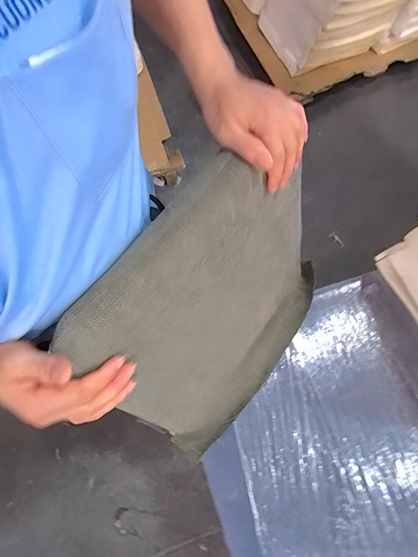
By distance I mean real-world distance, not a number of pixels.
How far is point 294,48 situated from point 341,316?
1422 millimetres

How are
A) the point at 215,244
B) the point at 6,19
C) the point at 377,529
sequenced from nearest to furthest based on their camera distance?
1. the point at 6,19
2. the point at 215,244
3. the point at 377,529

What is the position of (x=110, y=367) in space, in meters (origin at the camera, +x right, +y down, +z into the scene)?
(-0.100, 0.090, 0.335)

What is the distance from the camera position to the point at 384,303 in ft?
2.345

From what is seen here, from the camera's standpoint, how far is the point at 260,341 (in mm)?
670

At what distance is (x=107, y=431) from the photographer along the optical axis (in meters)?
1.180

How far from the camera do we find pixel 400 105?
1.806m

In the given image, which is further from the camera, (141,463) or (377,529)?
(141,463)

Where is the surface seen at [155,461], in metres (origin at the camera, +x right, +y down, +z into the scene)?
(-0.189, 0.644, 1.161)

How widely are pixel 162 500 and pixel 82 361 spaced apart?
42.16 inches

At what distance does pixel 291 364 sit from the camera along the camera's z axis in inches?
26.48

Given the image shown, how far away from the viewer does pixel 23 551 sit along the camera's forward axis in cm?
106.8

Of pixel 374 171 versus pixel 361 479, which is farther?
pixel 374 171

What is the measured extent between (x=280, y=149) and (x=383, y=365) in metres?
0.514

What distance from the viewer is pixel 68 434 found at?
1178 millimetres

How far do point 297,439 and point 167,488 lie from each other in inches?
29.18

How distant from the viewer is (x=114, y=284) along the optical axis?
0.321 metres

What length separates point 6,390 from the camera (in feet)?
1.000

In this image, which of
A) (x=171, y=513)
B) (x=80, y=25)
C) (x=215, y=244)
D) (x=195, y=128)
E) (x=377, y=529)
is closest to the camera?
(x=80, y=25)

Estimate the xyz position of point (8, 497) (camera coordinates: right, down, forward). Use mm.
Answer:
(-673, 736, 1113)

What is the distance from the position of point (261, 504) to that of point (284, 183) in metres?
0.548

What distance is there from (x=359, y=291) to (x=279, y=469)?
40.1 cm

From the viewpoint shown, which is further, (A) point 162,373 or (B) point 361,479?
(B) point 361,479
